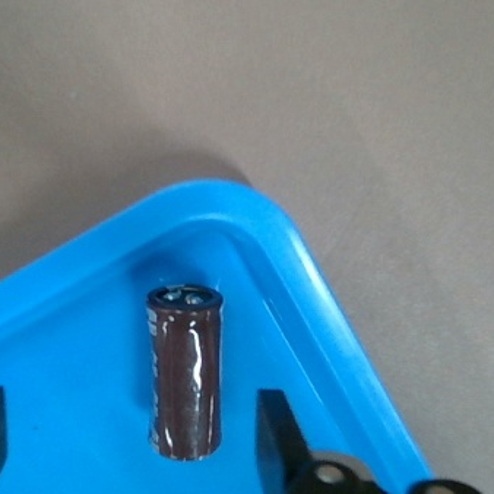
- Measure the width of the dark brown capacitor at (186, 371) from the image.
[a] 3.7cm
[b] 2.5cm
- [b] 2.5cm
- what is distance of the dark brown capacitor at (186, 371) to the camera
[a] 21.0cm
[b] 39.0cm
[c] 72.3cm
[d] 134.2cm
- [a] 21.0cm
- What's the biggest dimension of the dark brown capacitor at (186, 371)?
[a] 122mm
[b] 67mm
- [b] 67mm
